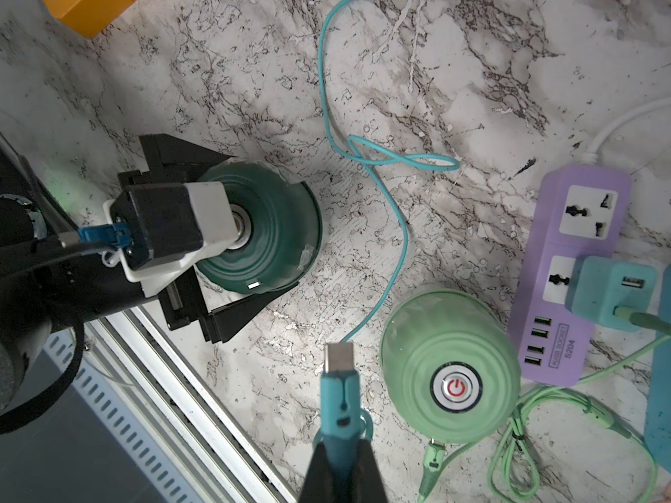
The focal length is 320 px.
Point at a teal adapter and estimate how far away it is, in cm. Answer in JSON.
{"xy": [611, 294], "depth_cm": 20.2}
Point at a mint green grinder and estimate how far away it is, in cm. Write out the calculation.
Pixel: (449, 368)
Endpoints: (394, 405), (520, 370)
Size in pixels = √((520 - 394)² + (405 - 370)²) = 131 px
True size ≈ 7.5 cm
Distance = focal length × true size / size in pixels = 320 × 7.5 / 131 = 18.3 cm
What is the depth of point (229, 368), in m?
0.336
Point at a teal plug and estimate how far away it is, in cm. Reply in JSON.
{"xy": [340, 384], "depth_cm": 7.8}
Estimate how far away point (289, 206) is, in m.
0.200
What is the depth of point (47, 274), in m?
0.191
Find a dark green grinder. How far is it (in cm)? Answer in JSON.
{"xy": [264, 234], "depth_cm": 19.4}
